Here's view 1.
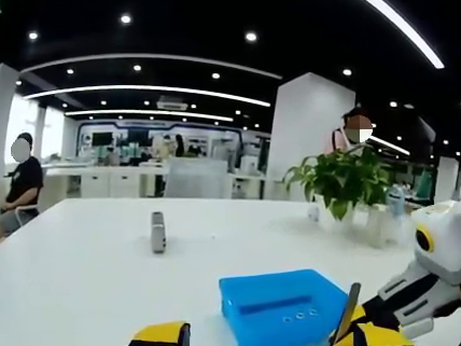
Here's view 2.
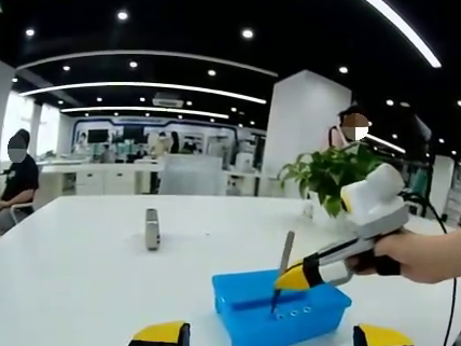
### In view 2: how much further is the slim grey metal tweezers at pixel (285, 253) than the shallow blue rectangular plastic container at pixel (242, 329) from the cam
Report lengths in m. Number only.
0.07

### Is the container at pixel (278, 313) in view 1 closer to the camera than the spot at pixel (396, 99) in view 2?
yes

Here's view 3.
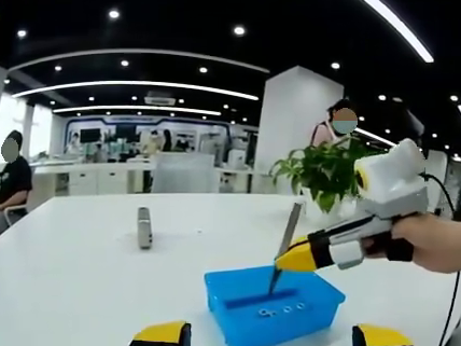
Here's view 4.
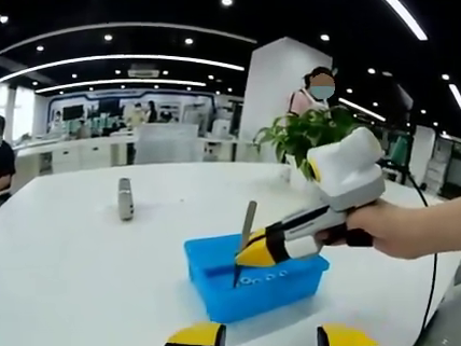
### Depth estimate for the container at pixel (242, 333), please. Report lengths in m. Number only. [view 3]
0.19

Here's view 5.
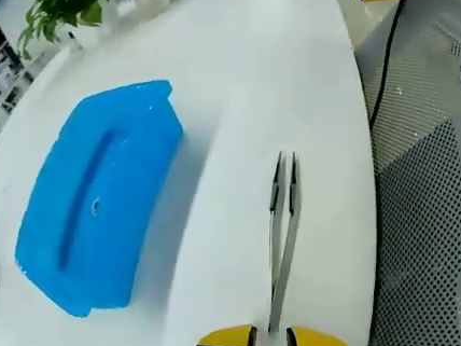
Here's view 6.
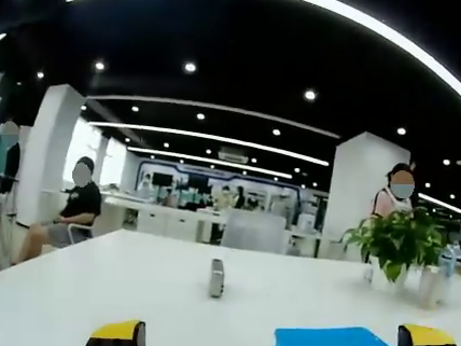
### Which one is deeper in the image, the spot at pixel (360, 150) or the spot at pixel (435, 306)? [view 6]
spot at pixel (360, 150)

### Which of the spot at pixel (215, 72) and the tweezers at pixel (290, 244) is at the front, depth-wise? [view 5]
tweezers at pixel (290, 244)

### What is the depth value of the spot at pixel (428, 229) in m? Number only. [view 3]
0.15

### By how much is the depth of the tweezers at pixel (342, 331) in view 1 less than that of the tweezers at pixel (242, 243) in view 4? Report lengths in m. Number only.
0.10

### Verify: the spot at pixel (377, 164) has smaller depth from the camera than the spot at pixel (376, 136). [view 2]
yes

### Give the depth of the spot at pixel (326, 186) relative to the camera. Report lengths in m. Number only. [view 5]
0.15

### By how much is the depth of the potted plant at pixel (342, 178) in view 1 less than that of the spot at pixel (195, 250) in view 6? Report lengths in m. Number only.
0.28

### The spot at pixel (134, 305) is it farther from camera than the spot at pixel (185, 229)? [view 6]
no

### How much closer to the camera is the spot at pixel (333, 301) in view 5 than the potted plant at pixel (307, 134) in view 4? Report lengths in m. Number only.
0.58

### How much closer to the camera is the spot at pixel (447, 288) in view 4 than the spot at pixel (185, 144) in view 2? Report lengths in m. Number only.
4.82

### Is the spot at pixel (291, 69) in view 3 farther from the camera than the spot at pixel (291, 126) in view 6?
no

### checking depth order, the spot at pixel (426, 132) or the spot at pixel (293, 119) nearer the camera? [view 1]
spot at pixel (426, 132)

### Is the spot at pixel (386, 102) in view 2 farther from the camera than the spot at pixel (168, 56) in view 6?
yes

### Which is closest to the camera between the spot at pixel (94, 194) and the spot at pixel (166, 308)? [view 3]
spot at pixel (166, 308)

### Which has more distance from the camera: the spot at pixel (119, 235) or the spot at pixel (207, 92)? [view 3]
spot at pixel (207, 92)

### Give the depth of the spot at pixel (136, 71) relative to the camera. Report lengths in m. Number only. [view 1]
3.89

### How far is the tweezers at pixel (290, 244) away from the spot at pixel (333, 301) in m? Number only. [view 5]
0.05

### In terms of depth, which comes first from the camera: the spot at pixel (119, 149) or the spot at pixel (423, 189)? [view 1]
spot at pixel (423, 189)

